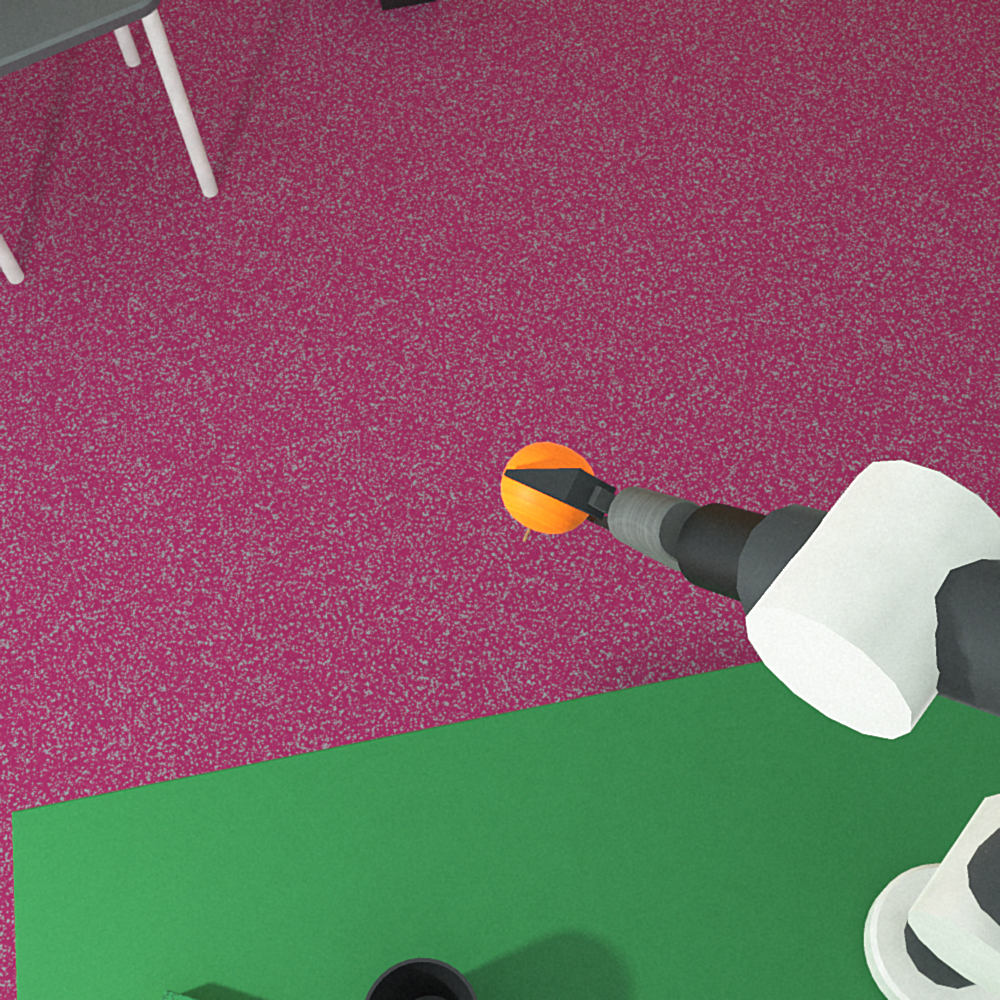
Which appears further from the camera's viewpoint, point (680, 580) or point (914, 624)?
point (680, 580)

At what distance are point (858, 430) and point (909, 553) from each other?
165.9 cm

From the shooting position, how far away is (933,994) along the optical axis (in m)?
1.074

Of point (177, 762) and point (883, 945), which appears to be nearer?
point (883, 945)

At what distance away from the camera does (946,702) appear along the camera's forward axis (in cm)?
121.9

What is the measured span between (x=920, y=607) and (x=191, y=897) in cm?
75.2

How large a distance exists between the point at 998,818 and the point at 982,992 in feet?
0.694

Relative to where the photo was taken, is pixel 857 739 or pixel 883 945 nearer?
pixel 883 945

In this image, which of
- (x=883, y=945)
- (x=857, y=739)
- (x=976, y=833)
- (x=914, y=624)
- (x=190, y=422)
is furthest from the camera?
(x=190, y=422)

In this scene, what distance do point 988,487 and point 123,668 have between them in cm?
137.9

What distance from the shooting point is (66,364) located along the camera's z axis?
93.96 inches

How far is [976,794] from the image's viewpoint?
118.0 cm

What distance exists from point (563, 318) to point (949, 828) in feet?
4.523

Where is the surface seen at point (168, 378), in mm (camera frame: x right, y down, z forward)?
(-565, -207, 2364)

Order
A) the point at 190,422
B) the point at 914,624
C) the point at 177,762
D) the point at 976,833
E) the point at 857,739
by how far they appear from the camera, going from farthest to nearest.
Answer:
1. the point at 190,422
2. the point at 177,762
3. the point at 857,739
4. the point at 976,833
5. the point at 914,624

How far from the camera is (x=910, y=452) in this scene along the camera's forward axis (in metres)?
2.233

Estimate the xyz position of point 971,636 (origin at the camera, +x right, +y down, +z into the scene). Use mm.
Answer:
(216, 63, 636)

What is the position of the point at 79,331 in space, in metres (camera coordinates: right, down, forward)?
(-0.733, -0.294, 2.418)

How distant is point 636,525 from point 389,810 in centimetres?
49.3

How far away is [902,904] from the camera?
3.630ft

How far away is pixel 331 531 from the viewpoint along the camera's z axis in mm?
2213

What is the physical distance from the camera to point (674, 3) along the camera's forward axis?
2.722 m

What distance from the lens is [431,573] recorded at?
2.171 meters
